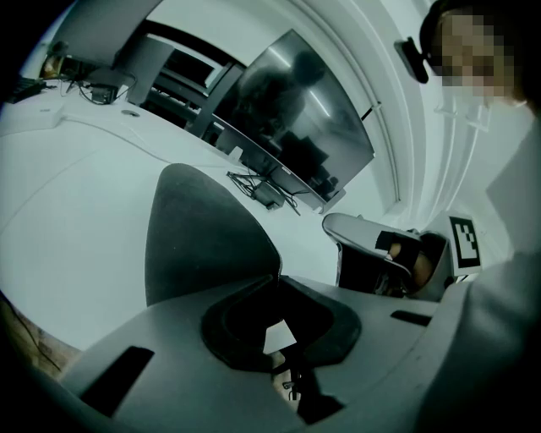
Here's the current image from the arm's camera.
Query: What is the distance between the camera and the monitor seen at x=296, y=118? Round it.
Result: The camera sees the monitor seen at x=296, y=118 at a depth of 33 centimeters.
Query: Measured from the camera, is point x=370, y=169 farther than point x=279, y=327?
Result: yep
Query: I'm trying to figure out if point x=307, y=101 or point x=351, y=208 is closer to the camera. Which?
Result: Between point x=307, y=101 and point x=351, y=208, the lens is nearest to point x=307, y=101.
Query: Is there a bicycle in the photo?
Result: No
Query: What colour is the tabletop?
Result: White
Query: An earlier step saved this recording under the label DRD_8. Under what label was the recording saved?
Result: DRD_8
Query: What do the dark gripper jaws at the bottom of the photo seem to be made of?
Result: Plastic or rubber
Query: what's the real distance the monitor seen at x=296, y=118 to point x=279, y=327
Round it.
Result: A straight line from the monitor seen at x=296, y=118 to point x=279, y=327 would be 49 centimeters long.
